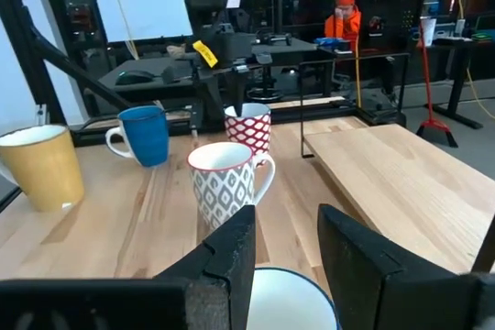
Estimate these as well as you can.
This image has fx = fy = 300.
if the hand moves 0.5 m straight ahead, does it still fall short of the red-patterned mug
no

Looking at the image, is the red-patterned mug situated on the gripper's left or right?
left

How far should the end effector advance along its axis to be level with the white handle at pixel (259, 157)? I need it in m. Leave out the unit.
0.270

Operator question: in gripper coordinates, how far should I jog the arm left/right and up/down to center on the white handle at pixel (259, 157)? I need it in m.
0.012 to the left and 0.069 down

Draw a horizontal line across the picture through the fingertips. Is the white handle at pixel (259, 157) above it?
yes

